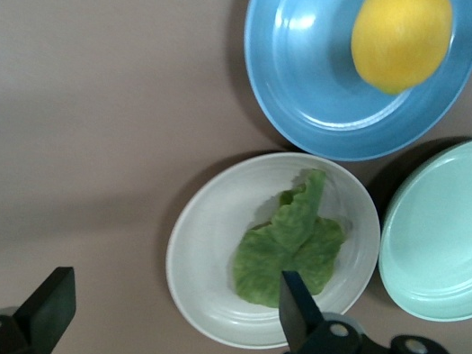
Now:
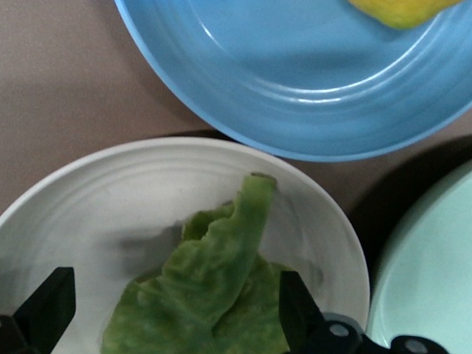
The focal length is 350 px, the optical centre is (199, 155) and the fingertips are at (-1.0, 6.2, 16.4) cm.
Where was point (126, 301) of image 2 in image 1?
[245, 242]
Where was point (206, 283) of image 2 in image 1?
[293, 228]
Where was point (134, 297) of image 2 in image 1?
[249, 240]
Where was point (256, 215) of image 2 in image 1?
[317, 191]
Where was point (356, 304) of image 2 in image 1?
[373, 241]
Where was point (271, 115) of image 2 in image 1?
[324, 137]
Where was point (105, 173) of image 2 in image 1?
[238, 172]
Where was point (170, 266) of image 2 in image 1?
[277, 218]
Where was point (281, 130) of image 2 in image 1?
[330, 145]
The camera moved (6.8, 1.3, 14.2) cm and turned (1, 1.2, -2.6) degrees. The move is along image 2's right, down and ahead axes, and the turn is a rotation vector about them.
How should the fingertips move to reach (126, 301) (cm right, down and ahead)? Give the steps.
In image 1: (245, 242)
Lens distortion: small
Corrected for the turn = (245, 242) rotated by (-1, -1.2, 2.6) degrees = (234, 250)
Disparity in x = 234 - 126 = 108 px
Pixels from centre = 234 - 199 = 35 px
Depth = (focal length · move right - pixels from centre · move ahead) / disparity = (350 · 6.8 - 35 · 14.2) / 108 = (2380 - 497) / 108 = 1883 / 108 = 17.4 cm
Right of the camera = (x - centre x) · depth / focal length = (126 - 199) · 17.4 / 350 = -3.6 cm
Down from the camera = (y - centre y) · depth / focal length = (301 - 155) · 17.4 / 350 = 7.3 cm
From the fingertips = (right, down, depth) - fingertips = (-3.6, 7.3, 17.4) - (-1.0, 6.2, 16.4) = (-2.6, 1.1, 1.0) cm
Is that point where the fingertips would close? maybe
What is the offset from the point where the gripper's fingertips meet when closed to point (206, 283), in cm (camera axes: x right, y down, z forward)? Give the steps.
In image 1: (293, 228)
Lens distortion: small
Corrected for the turn = (293, 228) rotated by (-1, -1.2, 2.6) degrees = (282, 238)
Disparity in x = 282 - 206 = 76 px
Pixels from centre = 282 - 199 = 83 px
Depth = (focal length · move right - pixels from centre · move ahead) / disparity = (350 · 6.8 - 83 · 14.2) / 76 = (2380 - 1178.6) / 76 = 1201.4 / 76 = 15.8 cm
Right of the camera = (x - centre x) · depth / focal length = (206 - 199) · 15.8 / 350 = 0.3 cm
Down from the camera = (y - centre y) · depth / focal length = (283 - 155) · 15.8 / 350 = 5.8 cm
From the fingertips = (right, down, depth) - fingertips = (0.3, 5.8, 15.8) - (-1.0, 6.2, 16.4) = (1.3, -0.4, -0.6) cm
Is that point where the fingertips would close? yes
